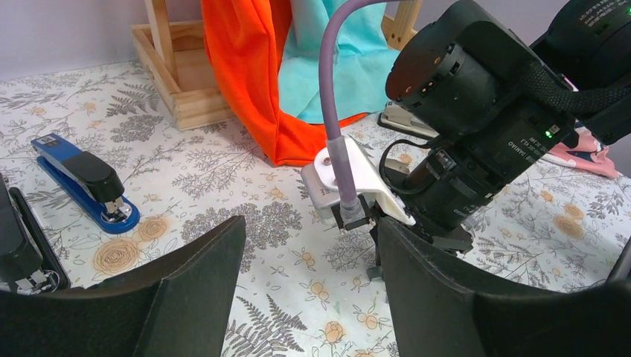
The spot at (586, 103) lies at roughly 176 mm from the camera.
The distance from the camera to the spot at (289, 20) comes out to 521 mm.
Measured from the camera, the spot at (266, 287) is 311 mm away.
The spot at (344, 162) is at a depth of 177 mm.
Relative to the camera, the spot at (71, 31) sits at a depth of 487 mm.
The z-distance from the camera to the spot at (162, 143) is 423 mm.
The camera is separated from the spot at (534, 236) by 418 mm.
